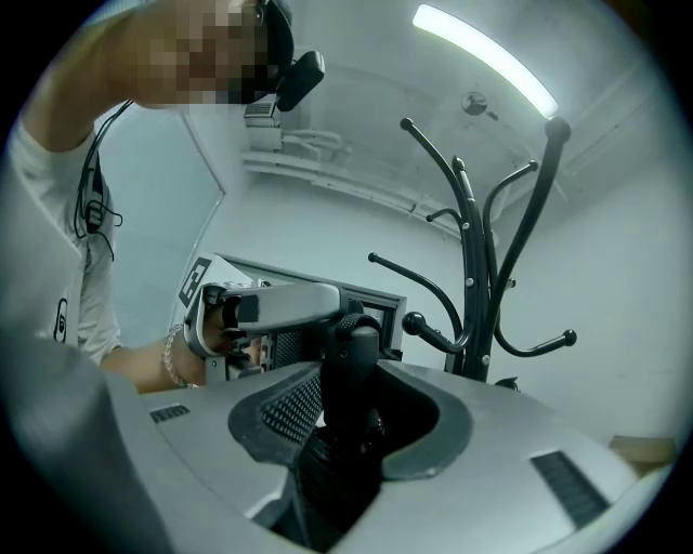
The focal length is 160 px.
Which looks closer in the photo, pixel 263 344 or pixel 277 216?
pixel 263 344

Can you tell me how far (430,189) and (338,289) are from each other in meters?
2.932

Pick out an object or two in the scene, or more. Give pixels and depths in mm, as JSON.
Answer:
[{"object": "umbrella", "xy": [347, 363], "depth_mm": 93}]

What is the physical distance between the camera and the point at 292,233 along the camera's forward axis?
1780 mm

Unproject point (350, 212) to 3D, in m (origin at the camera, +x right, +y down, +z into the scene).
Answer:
(0.007, -0.817, 1.983)

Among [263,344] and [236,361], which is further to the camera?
[263,344]

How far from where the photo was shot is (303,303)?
0.348 ft

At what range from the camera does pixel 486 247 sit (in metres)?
0.207

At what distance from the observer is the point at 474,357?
16.5 centimetres

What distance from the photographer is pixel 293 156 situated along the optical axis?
1.568 metres

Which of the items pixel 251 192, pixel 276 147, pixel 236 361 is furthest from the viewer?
pixel 251 192

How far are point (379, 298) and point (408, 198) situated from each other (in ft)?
4.124

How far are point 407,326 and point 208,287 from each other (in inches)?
7.19

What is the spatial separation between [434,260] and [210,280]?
2375mm

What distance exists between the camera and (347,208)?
1989 millimetres

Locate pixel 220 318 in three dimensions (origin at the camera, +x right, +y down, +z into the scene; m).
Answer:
(-0.117, 0.038, 0.122)

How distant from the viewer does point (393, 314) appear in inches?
79.54

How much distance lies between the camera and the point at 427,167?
197.6 cm
